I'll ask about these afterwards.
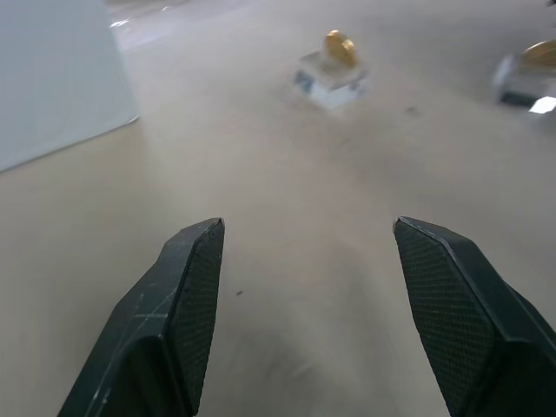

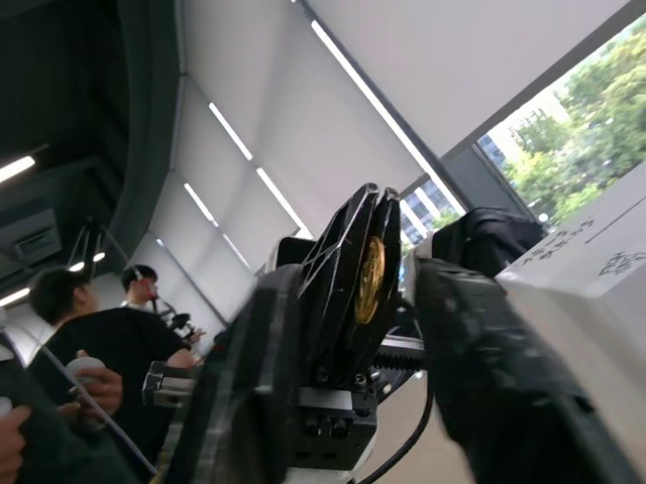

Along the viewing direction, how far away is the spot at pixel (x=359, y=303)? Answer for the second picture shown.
Roughly 11.1 cm.
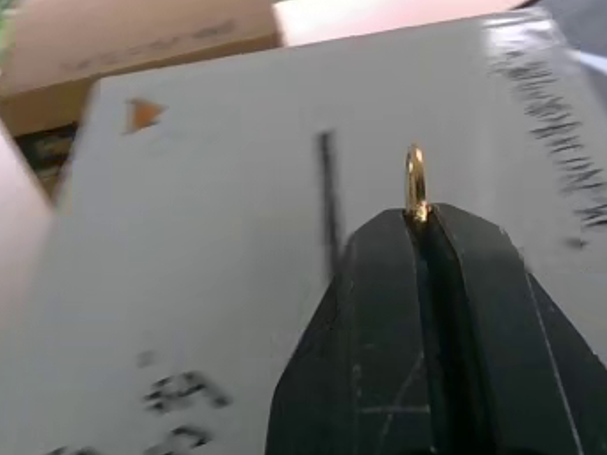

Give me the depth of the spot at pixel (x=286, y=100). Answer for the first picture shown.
Roughly 20.1 cm.
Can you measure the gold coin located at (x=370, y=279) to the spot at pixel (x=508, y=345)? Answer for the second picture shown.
Roughly 4.6 cm.
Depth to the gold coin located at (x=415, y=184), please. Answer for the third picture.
Roughly 11.0 cm.
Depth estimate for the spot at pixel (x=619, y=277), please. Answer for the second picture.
Roughly 19.4 cm.
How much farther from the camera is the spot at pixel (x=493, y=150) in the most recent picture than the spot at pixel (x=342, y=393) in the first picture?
4.3 cm.
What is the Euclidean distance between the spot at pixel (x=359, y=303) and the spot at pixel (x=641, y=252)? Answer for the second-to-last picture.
Roughly 16.8 cm.
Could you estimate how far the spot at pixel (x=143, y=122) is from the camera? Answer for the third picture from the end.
Roughly 17.7 cm.
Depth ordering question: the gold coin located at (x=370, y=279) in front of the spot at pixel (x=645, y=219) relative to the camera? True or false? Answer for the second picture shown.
True.
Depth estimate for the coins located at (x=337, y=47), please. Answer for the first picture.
Roughly 19.4 cm.
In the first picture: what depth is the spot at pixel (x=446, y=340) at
Roughly 7.1 cm.
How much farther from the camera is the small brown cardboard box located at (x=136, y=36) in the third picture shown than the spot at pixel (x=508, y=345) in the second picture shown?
25.8 cm.
